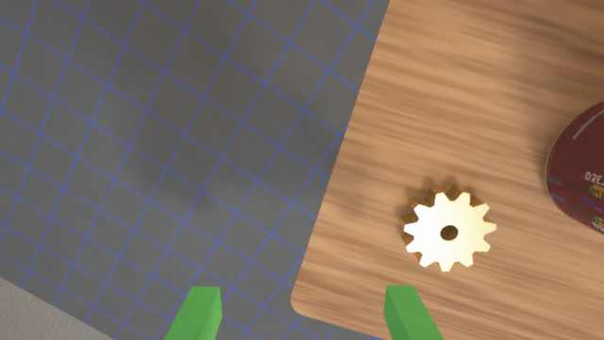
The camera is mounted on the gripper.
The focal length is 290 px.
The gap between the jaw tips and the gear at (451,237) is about 9.6 centimeters.
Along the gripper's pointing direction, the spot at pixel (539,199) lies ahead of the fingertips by 4.4 centimeters.
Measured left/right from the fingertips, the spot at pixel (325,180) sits 1.4 centimeters right.
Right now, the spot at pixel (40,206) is 19.2 centimeters from the gripper tips.
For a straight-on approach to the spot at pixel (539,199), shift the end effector 14.0 centimeters right and 3.1 centimeters up.
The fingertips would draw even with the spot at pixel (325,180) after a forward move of 5.5 centimeters.
